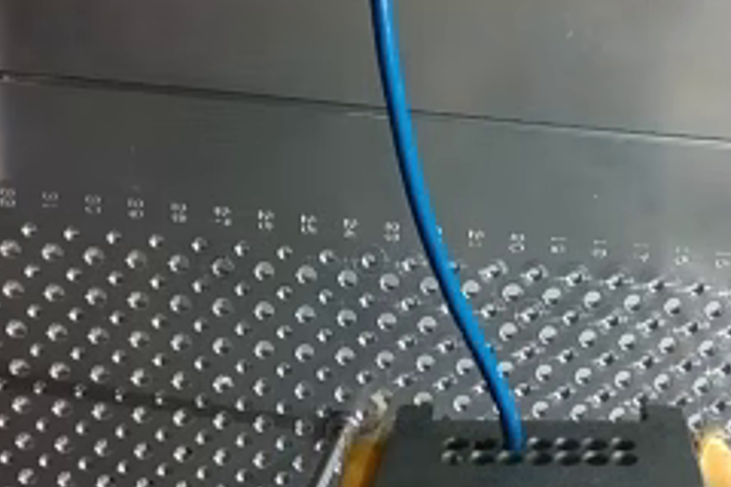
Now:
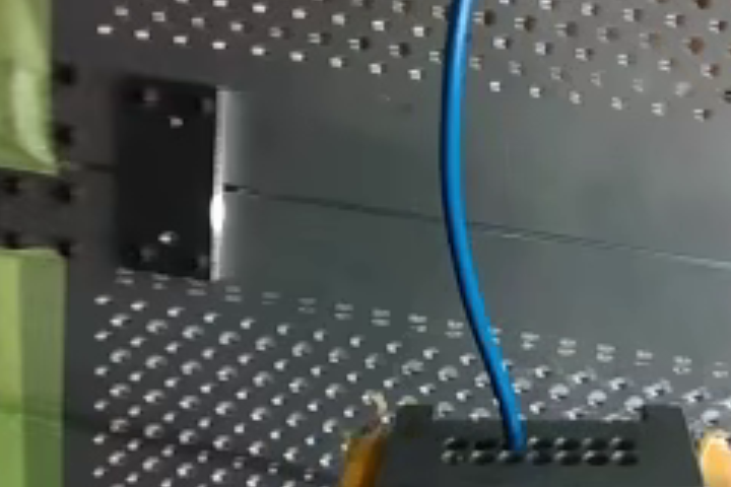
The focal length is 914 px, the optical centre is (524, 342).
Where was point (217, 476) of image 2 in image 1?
[18, 405]
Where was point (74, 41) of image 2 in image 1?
out of view
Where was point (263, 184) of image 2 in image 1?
[28, 66]
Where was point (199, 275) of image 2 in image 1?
out of view
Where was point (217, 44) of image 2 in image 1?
out of view
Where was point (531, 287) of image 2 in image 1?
[346, 167]
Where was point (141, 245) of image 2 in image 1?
out of view
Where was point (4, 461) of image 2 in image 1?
out of view
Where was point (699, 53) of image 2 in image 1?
out of view
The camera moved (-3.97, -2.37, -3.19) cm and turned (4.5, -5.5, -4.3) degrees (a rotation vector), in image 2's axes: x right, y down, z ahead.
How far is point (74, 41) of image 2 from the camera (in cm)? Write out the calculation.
Same point in image 1: out of view, so can't triangulate
Estimated depth: about 46.4 cm
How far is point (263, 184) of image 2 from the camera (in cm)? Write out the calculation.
Same point in image 1: (28, 66)
Lens distortion: small
Corrected for the turn = (28, 66) rotated by (-4.5, 5.5, 4.3) degrees = (163, 122)
Disparity in x = 163 - 263 = -100 px
Pixels from centre = 163 - 524 = -361 px
Depth = (focal length * move right - pixels from centre * move ahead) / disparity = (914 * (-3.97) - (-361) * (-3.19)) / (-100) = (-3628.58 - 1151.59) / (-100) = -4780.17 / (-100) = 47.8 cm
